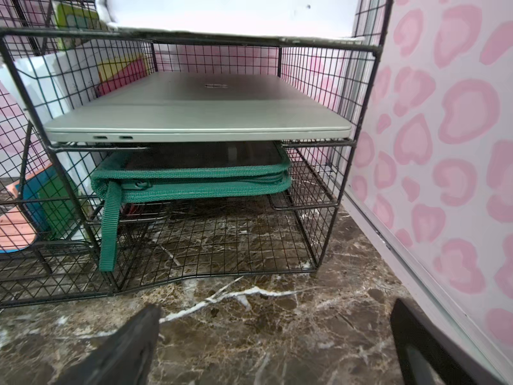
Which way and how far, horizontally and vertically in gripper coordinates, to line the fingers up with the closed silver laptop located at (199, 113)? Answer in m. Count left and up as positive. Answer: (0.057, 0.064)
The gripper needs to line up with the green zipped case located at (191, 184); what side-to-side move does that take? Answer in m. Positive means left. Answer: 0.074
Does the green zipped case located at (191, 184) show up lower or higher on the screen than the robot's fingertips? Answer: higher
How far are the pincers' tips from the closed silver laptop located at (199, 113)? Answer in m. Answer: 0.147
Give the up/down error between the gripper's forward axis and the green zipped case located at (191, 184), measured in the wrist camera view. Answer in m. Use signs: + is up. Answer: 0.003
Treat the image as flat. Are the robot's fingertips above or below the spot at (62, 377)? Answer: above
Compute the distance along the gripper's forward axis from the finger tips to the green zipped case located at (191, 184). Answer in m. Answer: 0.123
